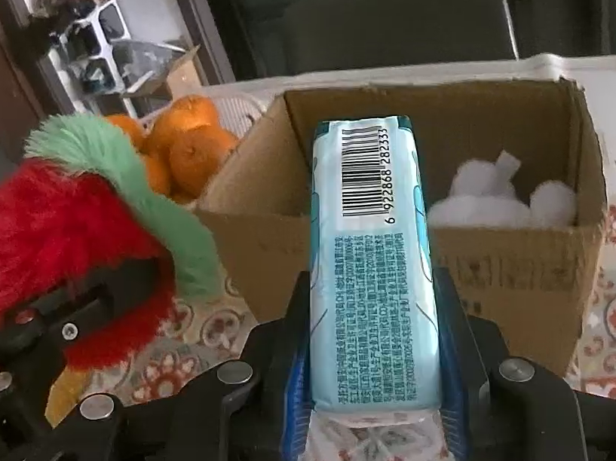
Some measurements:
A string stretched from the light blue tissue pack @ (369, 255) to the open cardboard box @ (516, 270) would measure 14.6 centimetres.
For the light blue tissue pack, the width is 2.5 centimetres.
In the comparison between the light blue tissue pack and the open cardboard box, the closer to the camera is the light blue tissue pack.
